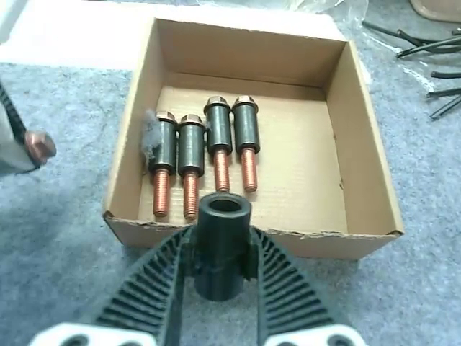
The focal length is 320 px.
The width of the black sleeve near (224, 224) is 2 centimeters.
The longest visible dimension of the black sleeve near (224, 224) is 4 centimeters.
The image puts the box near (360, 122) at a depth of 21 centimeters.
